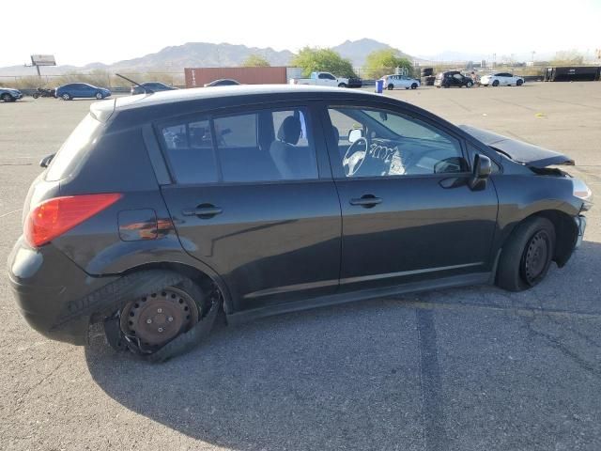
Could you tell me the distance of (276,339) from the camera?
3201 millimetres

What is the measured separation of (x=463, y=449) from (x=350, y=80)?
4571 centimetres

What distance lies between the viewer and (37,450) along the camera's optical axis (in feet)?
7.42

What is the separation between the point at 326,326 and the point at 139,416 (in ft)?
4.67

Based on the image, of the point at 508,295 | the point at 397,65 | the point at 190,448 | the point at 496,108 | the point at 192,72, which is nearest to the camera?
the point at 190,448

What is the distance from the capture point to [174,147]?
9.18 feet

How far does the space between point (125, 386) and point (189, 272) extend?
0.79 m

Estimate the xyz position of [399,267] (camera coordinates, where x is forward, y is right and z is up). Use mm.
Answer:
(3326, 742, -313)

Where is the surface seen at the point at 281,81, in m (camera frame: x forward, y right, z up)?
(49.16, -2.13, 15.95)

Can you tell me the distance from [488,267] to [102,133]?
3.02 m

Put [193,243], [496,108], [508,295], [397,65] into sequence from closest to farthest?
[193,243] < [508,295] < [496,108] < [397,65]

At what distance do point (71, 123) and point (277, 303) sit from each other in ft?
59.2

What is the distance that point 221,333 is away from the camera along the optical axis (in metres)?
3.31

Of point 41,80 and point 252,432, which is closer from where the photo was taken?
point 252,432

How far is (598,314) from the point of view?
11.2ft

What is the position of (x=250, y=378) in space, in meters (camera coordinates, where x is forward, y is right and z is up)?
(2.80, -0.32, -0.96)

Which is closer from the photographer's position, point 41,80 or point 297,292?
point 297,292

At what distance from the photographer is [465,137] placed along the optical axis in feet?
11.1

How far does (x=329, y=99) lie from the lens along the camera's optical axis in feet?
10.3

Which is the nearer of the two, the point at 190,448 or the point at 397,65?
the point at 190,448

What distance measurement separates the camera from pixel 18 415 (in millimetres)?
2500

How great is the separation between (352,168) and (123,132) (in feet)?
5.11

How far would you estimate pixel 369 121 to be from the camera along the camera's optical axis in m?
3.57
